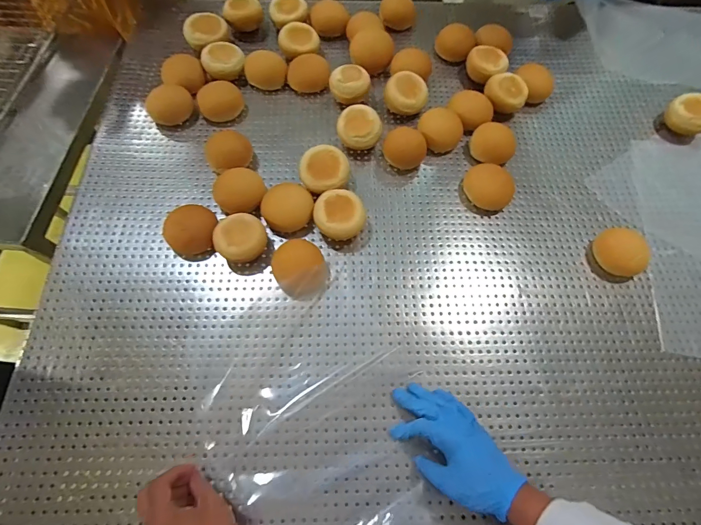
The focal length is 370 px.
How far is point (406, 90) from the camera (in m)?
0.667
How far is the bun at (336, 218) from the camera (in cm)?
58.8
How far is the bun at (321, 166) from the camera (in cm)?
62.2
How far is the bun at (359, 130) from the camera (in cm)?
66.4
